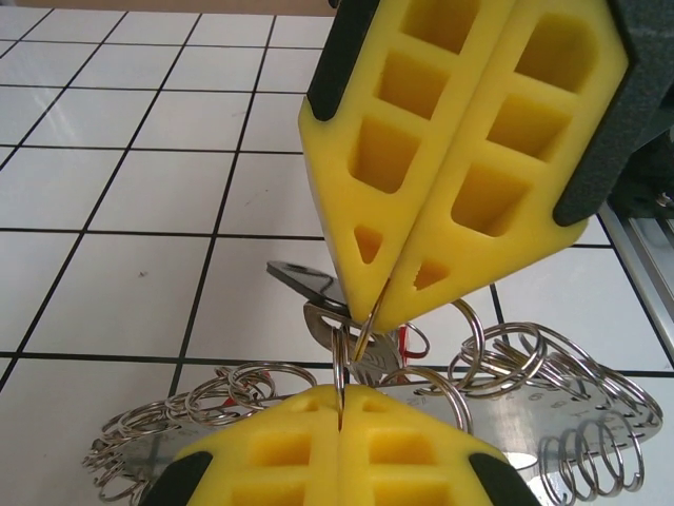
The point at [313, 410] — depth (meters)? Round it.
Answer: I'd estimate 0.08 meters.
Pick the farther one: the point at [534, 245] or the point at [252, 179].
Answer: I'd go with the point at [252, 179].
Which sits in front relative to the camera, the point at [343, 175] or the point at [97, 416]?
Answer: The point at [343, 175], by the look of it.
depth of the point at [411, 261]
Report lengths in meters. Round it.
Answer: Depth: 0.07 meters.
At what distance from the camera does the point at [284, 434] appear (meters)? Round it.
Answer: It's 0.07 meters away.
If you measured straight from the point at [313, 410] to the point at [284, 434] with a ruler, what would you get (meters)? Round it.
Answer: My estimate is 0.01 meters.
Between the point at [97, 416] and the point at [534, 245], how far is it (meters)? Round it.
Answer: Roughly 0.25 meters in a straight line.
